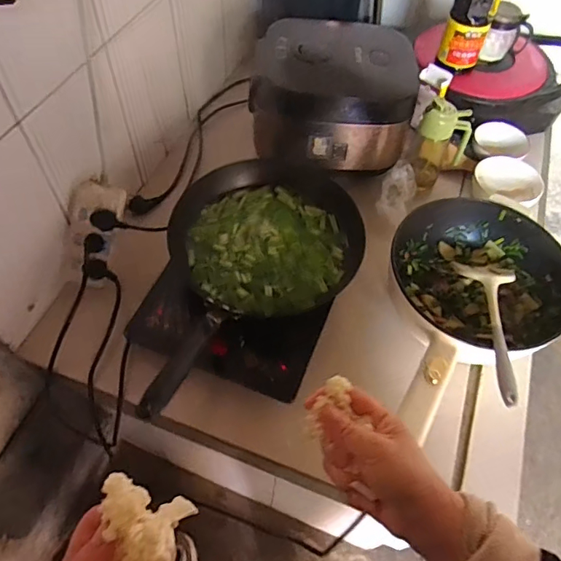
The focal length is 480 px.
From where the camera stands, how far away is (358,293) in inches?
35.58

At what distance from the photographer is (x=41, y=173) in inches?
26.95

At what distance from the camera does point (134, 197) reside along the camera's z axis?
0.897m

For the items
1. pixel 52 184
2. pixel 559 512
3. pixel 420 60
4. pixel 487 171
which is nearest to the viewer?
pixel 52 184

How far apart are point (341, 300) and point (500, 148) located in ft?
1.559

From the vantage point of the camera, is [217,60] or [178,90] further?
[217,60]

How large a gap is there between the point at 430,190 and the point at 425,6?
1.915ft

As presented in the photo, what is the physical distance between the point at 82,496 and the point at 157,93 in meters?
0.966

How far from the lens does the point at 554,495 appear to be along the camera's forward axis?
4.171 ft

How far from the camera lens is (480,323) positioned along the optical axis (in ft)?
2.439

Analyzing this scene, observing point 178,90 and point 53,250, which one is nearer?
point 53,250

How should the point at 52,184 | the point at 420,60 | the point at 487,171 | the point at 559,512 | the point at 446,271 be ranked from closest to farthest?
1. the point at 52,184
2. the point at 446,271
3. the point at 487,171
4. the point at 420,60
5. the point at 559,512

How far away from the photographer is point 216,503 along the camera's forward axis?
1.244m

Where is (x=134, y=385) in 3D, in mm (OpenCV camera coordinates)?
(-225, 161, 739)

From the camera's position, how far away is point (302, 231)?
2.584ft

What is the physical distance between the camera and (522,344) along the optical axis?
728 mm

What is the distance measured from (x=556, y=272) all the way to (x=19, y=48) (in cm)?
81.2

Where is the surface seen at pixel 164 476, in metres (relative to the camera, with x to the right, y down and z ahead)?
(-0.306, 0.515, 1.262)

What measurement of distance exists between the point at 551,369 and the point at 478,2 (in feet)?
3.454

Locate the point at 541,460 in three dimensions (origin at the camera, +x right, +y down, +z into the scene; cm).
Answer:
(71.5, 49.2, 130.7)

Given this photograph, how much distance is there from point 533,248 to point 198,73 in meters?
0.756

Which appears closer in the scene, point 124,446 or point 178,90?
point 178,90

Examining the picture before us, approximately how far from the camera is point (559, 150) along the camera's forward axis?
1.441 meters
